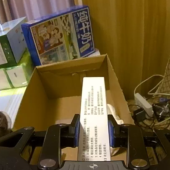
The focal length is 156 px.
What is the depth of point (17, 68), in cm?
53.6
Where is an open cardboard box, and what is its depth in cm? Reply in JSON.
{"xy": [27, 103], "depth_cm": 33.7}
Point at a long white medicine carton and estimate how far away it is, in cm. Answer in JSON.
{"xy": [94, 113], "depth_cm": 13.2}
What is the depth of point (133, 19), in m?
0.724
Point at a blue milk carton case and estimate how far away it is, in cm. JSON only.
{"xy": [60, 34], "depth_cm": 57.8}
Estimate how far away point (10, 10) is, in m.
1.289
